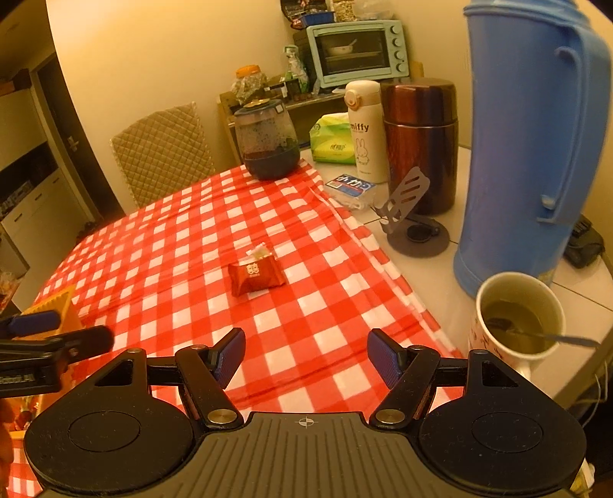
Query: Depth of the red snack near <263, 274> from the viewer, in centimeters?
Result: 35.7 centimeters
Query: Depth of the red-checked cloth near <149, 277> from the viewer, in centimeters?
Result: 43.5 centimeters
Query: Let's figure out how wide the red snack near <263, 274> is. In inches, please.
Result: 1.5 inches
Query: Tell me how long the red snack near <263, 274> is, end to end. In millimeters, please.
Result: 67 millimeters
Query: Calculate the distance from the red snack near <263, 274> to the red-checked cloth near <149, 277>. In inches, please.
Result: 8.8 inches
